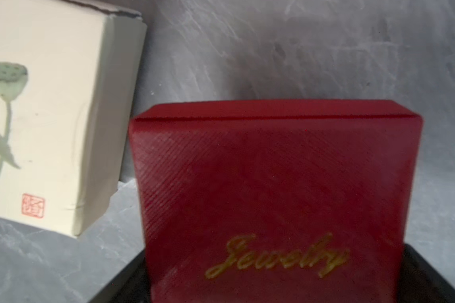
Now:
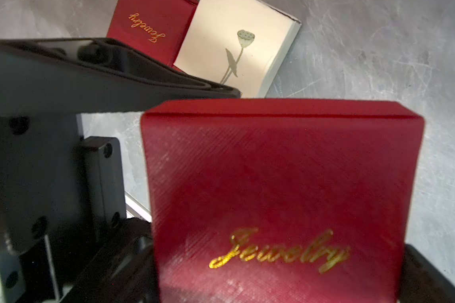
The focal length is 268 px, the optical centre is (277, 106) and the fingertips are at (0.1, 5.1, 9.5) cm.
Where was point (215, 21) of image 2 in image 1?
out of view
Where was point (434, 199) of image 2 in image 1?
[439, 247]
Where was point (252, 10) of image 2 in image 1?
[3, 9]
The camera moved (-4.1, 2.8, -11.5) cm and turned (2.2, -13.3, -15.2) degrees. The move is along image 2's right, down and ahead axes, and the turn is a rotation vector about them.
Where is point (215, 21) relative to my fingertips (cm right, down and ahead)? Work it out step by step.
Same point in image 1: out of view, so can't triangulate
Depth by eye ≈ 23.8 cm
Right of the camera ≈ -5.5 cm
Down from the camera ≈ -7.1 cm
Offset = (right, down, depth) - fingertips = (-5.5, -7.1, 23.8) - (0.1, 5.1, 9.5) = (-5.6, -12.2, 14.3) cm
If I closed now, would that point be between the fingertips? no
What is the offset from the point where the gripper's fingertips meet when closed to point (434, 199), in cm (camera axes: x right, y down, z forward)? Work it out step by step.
Same point in image 1: (439, 247)
Lens distortion: small
With the camera's turn undone = (439, 247) rotated by (-2.2, 13.3, 15.2) degrees = (487, 342)
Disparity in y = 342 - 199 = 143 px
Pixels from centre = 342 - 106 = 236 px
Depth = (focal length * move down - pixels from centre * move ahead) / disparity = (268 * 2.8 - 236 * (-11.5)) / 143 = (750.4 - (-2714)) / 143 = 3464.4 / 143 = 24.2 cm
Right of the camera ≈ 14.2 cm
Down from the camera ≈ 7.8 cm
Offset = (right, down, depth) - fingertips = (14.2, 7.8, 24.2) - (0.1, 5.1, 9.5) = (14.1, 2.7, 14.7) cm
If I closed now, would that point be between the fingertips? no
